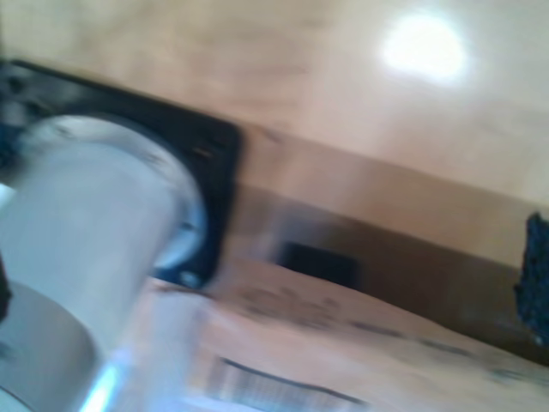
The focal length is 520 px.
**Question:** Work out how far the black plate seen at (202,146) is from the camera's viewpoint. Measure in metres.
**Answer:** 0.295

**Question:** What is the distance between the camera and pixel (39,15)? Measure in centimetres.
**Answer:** 26.7

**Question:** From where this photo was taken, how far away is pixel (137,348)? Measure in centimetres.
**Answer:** 37.6

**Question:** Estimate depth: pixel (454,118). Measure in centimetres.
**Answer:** 26.5

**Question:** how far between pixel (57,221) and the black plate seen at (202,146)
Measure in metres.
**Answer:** 0.087

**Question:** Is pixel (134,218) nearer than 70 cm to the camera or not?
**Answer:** Yes.

